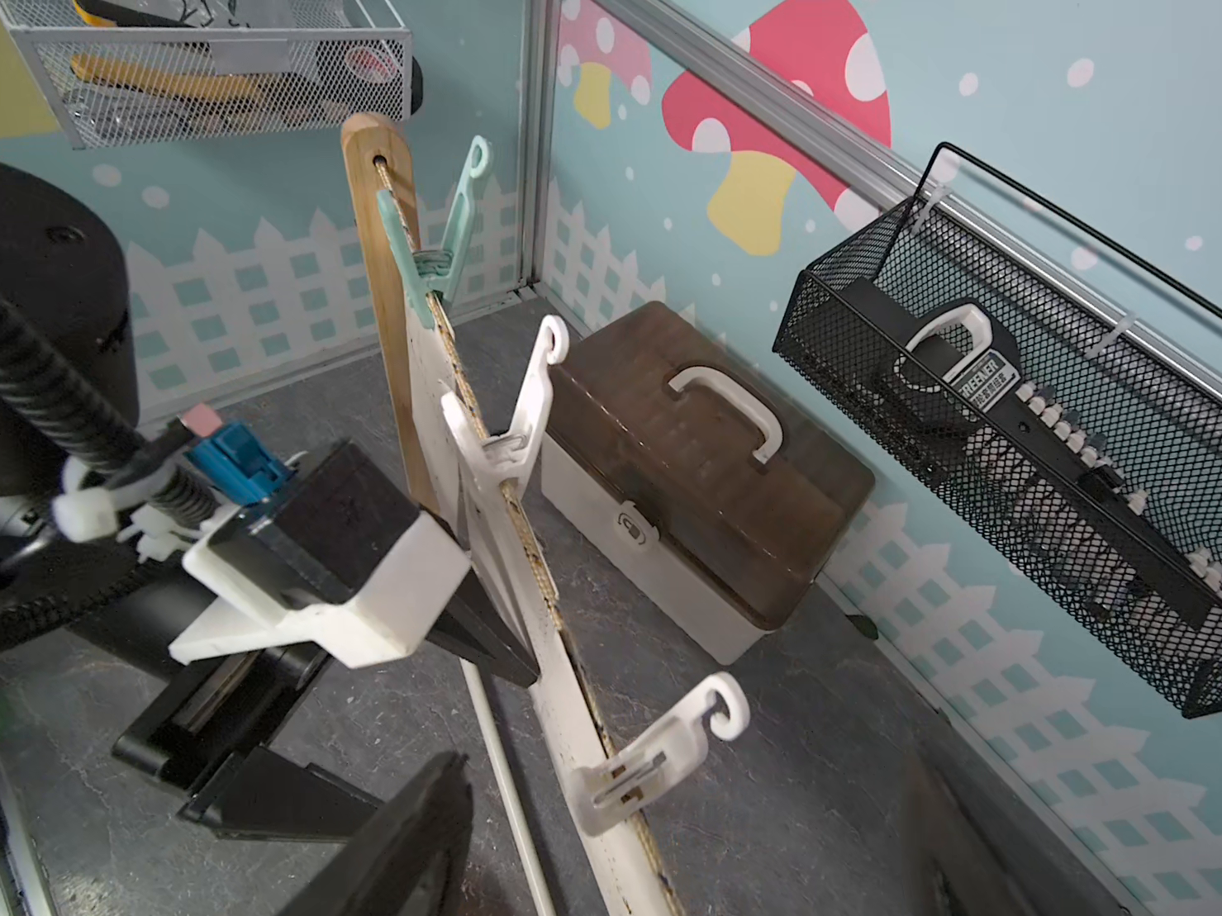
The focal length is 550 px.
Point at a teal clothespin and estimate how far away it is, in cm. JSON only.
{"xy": [428, 266], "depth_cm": 22.3}
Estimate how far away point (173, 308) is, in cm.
63.0
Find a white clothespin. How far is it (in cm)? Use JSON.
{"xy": [637, 790], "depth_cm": 14.6}
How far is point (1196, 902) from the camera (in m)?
0.60
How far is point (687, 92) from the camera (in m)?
0.61
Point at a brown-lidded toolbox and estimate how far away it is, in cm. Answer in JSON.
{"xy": [715, 493], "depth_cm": 49.9}
